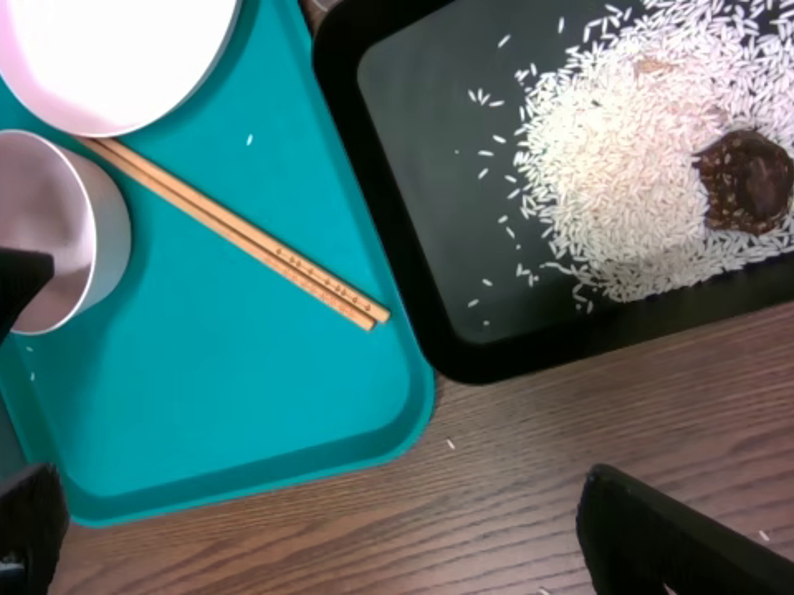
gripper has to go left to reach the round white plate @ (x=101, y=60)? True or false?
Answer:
True
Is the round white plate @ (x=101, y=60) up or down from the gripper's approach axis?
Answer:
Up
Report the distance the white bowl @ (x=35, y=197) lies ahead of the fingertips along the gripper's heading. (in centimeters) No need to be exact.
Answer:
26 cm
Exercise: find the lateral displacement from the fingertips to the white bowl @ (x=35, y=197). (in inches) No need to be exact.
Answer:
Left 7 in
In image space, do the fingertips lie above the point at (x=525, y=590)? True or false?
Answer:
True
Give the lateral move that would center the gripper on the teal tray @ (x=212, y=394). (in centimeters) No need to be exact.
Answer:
Left 7 cm
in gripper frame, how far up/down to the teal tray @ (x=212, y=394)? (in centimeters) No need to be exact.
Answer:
Down 13 cm
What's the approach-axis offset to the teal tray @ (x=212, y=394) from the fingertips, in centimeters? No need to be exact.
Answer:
21 cm
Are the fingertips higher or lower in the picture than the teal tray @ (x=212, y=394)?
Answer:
Lower
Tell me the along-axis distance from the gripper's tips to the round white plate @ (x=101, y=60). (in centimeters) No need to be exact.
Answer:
28 cm
